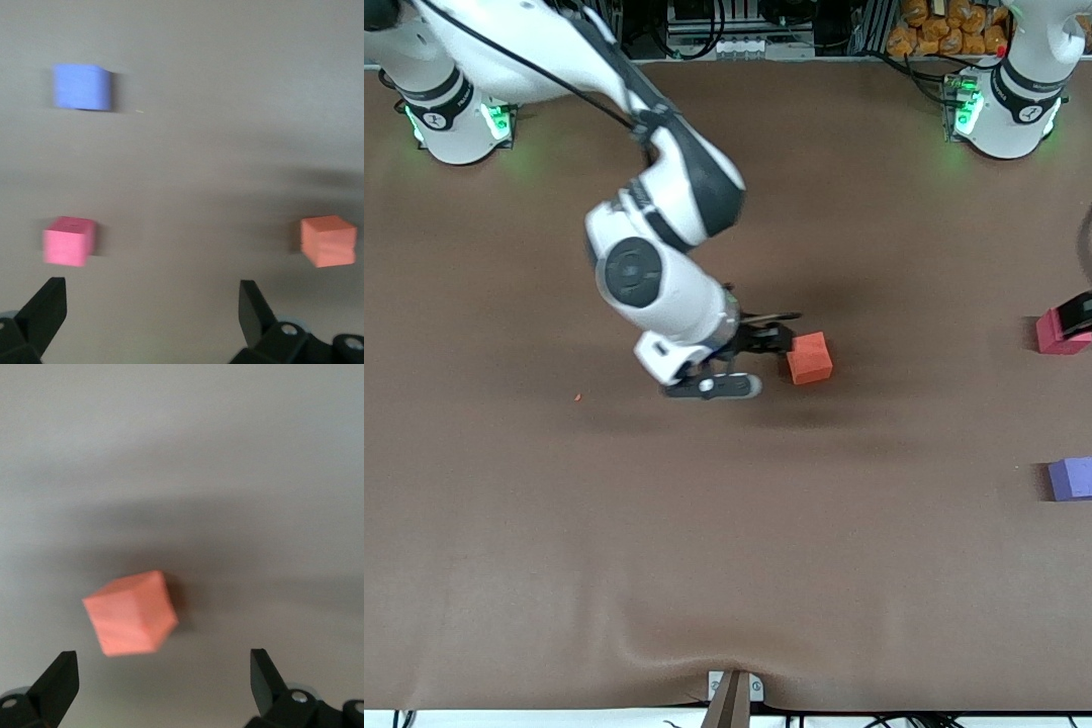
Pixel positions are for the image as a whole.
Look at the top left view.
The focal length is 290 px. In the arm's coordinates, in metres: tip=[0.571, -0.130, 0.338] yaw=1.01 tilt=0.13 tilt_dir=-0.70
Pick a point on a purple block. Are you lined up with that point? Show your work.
Purple block: at (82, 87)
Spot straight below the gripper: (169, 178)
Error right in the image ≈ -0.116 m
Error up in the image ≈ 0.145 m
Image right, in the arm's axes = (cos(yaw), sin(yaw)) = (cos(1.01), sin(1.01)) = (0.532, 0.847)
Image up, in the arm's axes = (-sin(yaw), cos(yaw)) = (-0.847, 0.532)
Move = error right × image right + error up × image up = -0.116 × (0.532, 0.847) + 0.145 × (-0.847, 0.532) = (-0.185, -0.021) m
New position = tip + move = (0.571, -0.130) + (-0.185, -0.021) = (0.386, -0.151) m
Length of the move = √((-0.185)² + (-0.021)²) = 0.186 m
Lined up (within 0.02 m)? 0.186 ≥ 0.02, so no
